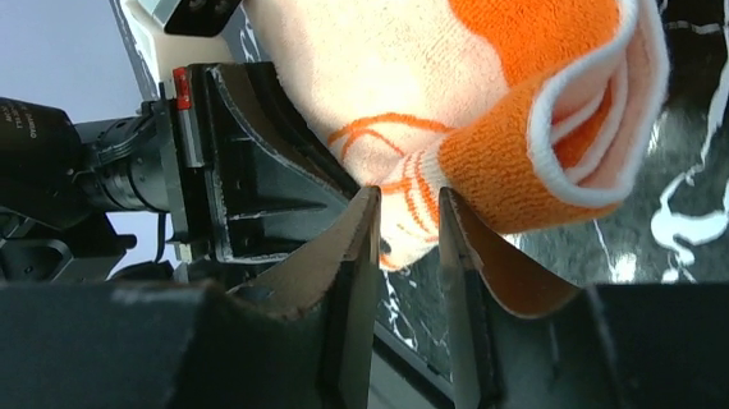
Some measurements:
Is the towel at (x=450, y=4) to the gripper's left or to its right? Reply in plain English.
For the towel at (x=450, y=4), it's right.
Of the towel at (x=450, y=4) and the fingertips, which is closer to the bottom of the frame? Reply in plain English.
The fingertips are nearer the bottom of the frame than the towel at (x=450, y=4).
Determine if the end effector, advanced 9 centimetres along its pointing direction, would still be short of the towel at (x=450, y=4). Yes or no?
no
